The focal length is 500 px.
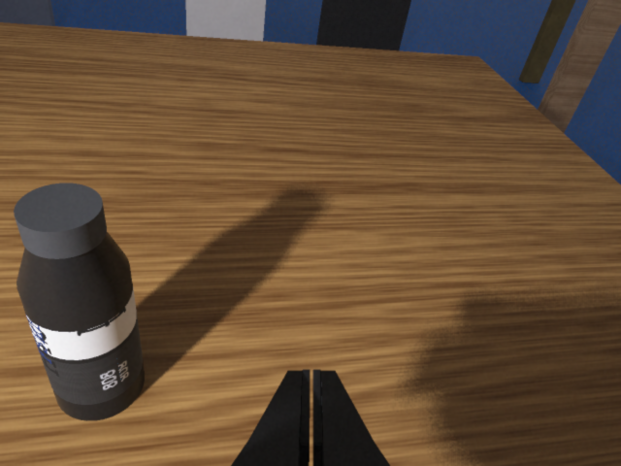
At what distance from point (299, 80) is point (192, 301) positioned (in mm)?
363

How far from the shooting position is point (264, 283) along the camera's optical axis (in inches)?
12.93

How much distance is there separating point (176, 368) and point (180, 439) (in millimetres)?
41

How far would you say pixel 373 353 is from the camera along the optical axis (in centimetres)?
29.7

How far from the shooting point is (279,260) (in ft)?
1.14

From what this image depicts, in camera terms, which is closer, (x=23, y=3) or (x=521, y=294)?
(x=521, y=294)

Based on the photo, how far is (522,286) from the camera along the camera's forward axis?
361 millimetres

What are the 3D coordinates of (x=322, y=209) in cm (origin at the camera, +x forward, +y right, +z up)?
(40.0, 1.0, 1.9)

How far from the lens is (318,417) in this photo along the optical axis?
0.13 m

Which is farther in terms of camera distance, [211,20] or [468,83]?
[211,20]

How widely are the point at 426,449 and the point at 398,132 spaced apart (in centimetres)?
34.4

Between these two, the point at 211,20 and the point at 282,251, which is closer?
the point at 282,251

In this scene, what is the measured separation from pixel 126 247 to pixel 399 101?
372 mm

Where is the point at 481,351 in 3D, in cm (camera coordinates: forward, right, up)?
(30.9, 10.7, -7.4)

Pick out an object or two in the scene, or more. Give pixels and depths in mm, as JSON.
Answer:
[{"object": "bottle", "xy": [79, 301], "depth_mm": 192}]

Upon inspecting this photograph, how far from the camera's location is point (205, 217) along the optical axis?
1.220 ft

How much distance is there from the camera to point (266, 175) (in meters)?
0.43

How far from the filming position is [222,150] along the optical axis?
1.464ft
